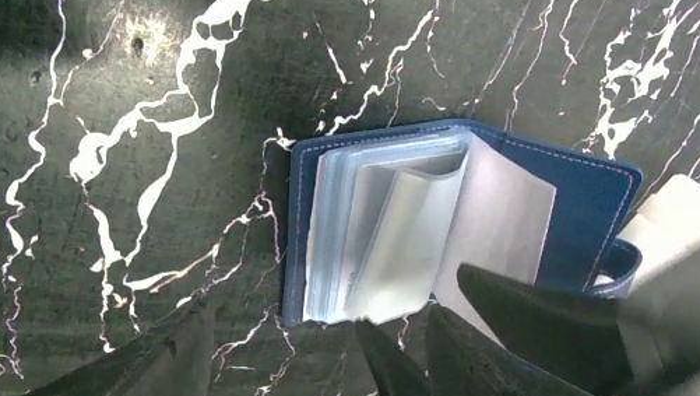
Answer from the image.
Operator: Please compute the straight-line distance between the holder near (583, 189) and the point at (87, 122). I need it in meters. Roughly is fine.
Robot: 0.20 meters.
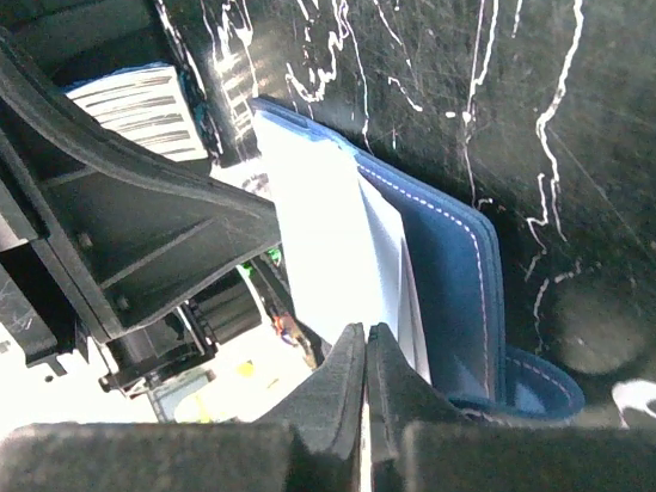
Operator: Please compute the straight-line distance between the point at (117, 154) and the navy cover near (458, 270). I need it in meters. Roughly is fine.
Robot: 0.12 meters.
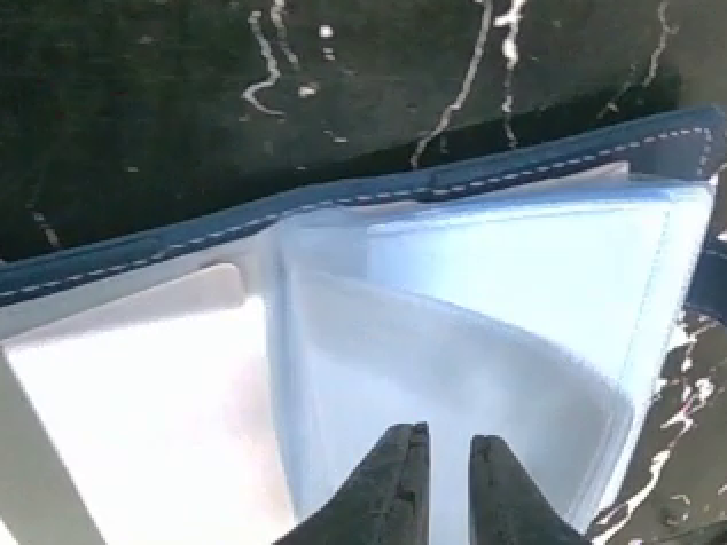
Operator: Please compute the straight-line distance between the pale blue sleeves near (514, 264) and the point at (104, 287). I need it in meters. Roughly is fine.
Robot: 0.07 meters.
